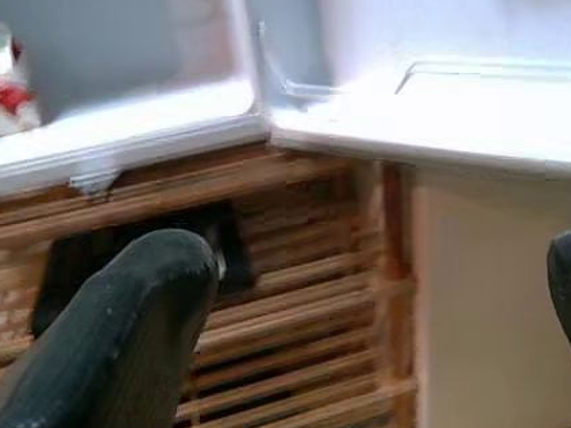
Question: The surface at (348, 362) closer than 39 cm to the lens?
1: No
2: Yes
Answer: 1

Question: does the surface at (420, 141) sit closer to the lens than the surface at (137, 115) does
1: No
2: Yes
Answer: 2

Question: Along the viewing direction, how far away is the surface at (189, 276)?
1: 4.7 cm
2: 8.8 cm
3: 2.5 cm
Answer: 2

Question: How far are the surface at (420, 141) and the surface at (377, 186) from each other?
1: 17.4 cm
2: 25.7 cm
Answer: 2

